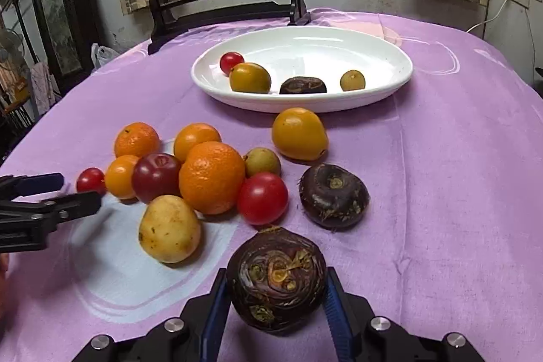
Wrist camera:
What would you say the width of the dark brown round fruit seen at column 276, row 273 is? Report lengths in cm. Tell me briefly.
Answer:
My estimate is 4cm.
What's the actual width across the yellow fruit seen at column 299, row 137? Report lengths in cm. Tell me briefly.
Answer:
The yellow fruit seen at column 299, row 137: about 4cm.
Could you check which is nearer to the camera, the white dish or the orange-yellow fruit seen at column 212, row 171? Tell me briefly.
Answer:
Pretty sure it's the orange-yellow fruit.
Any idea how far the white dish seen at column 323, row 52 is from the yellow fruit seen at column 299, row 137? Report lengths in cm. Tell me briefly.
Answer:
23cm
